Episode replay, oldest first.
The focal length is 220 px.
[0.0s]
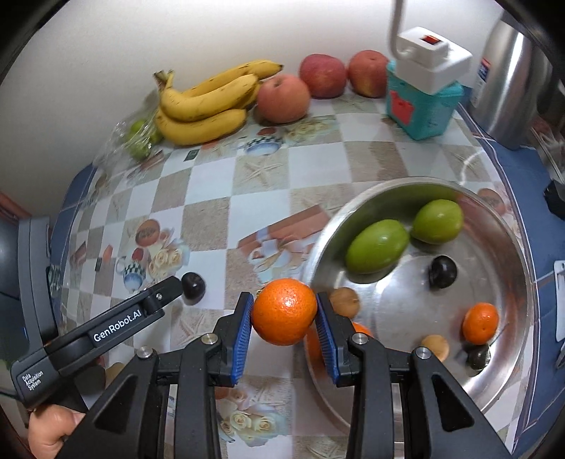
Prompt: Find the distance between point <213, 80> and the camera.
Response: It's 24.9 centimeters away.

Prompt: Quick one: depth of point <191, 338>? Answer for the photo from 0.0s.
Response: Roughly 19.1 centimeters from the viewpoint.

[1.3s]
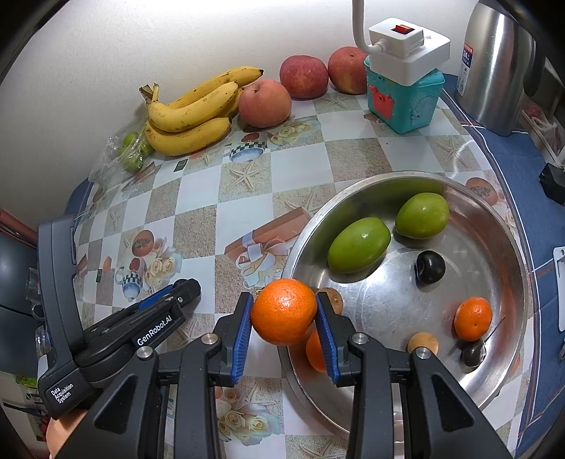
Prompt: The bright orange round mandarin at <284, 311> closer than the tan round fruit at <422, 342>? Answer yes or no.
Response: yes

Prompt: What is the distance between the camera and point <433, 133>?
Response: The depth is 20.2 centimeters.

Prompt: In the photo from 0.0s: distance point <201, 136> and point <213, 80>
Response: It's about 9.8 centimeters.

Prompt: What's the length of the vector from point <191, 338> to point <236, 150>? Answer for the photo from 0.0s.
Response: Around 22.9 centimeters, point to point.

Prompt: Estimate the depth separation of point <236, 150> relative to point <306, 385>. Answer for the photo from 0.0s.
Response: 10.5 centimeters more distance.

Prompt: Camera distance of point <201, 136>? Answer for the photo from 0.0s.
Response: Roughly 27.1 centimeters.

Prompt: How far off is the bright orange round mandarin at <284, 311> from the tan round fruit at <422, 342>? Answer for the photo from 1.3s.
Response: It's about 11.8 centimeters.

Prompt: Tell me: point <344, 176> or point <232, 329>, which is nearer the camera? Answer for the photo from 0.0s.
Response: Going with point <232, 329>.

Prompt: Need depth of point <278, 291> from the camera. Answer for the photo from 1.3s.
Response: I'd estimate 10.2 centimeters.

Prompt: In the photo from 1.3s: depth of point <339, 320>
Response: Roughly 9.1 centimeters from the viewpoint.

